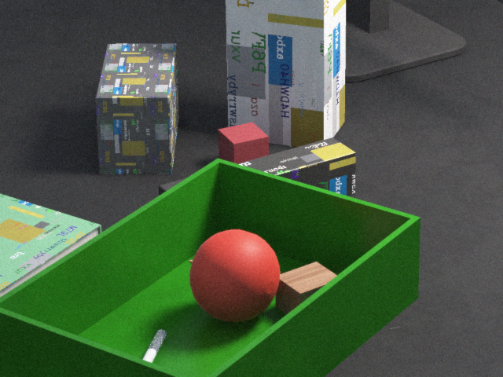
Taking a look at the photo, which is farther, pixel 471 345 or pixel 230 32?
pixel 230 32

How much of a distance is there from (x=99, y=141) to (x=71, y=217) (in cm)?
12.5

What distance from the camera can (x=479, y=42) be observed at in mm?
2083

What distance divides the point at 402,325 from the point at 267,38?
14.67 inches

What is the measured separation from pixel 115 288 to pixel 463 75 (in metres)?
0.57

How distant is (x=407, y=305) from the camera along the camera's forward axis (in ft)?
5.21

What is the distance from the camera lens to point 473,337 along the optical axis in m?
1.54

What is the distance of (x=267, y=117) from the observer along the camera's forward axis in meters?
1.85

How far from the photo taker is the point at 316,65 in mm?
1813

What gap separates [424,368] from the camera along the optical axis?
1.50m

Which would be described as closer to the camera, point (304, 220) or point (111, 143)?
point (304, 220)

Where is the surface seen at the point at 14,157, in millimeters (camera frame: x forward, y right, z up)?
(1847, -225, 29)

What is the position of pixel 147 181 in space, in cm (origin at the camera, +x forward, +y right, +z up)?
(179.8, -9.6, 0.6)

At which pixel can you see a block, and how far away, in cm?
(242, 143), 178.9 cm

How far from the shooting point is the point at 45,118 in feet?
6.32

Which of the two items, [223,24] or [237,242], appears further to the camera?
[223,24]

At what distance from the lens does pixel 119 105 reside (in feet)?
5.84

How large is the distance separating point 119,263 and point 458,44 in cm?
61.7
